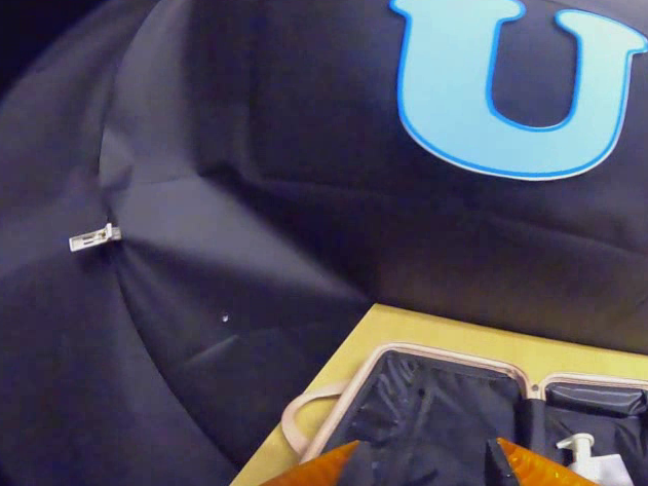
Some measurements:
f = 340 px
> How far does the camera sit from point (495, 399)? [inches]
13.1 inches
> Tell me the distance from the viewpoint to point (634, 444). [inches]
8.4 inches
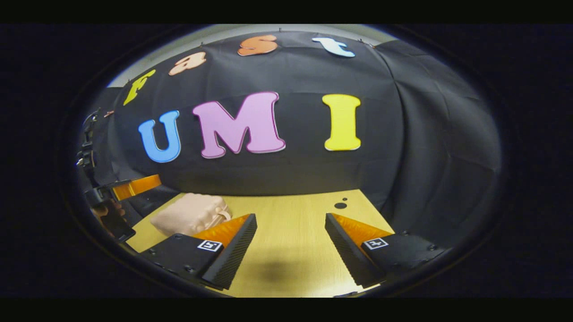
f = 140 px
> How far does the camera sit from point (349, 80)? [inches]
14.8 inches
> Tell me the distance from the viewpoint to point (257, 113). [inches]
17.6 inches
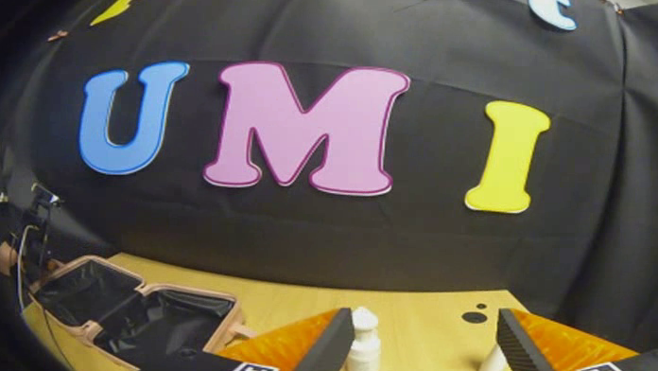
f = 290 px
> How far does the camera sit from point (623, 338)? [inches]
13.7 inches
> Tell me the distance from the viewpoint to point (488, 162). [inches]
19.8 inches
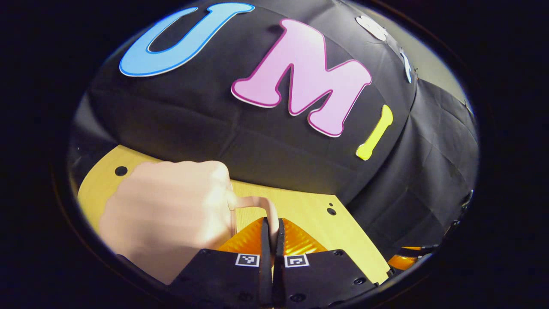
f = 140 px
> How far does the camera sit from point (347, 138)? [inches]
18.5 inches
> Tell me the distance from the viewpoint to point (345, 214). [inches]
24.8 inches
